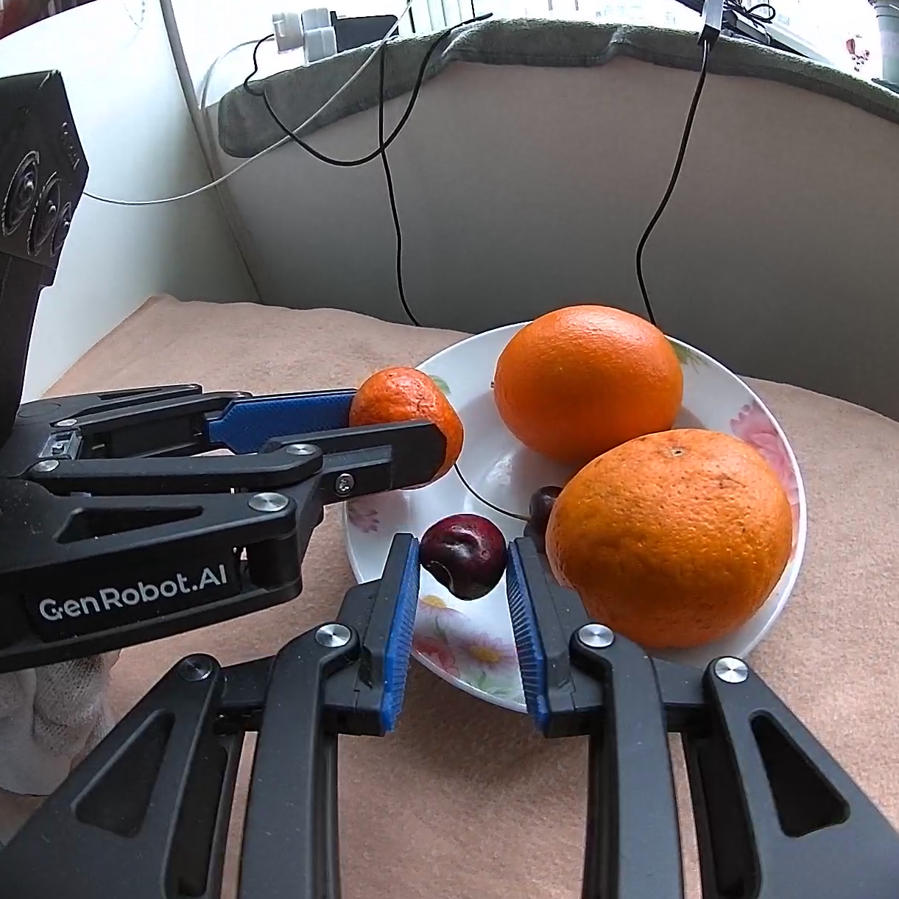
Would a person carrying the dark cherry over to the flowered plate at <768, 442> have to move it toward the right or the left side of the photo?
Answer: Right
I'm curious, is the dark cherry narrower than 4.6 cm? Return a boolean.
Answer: True
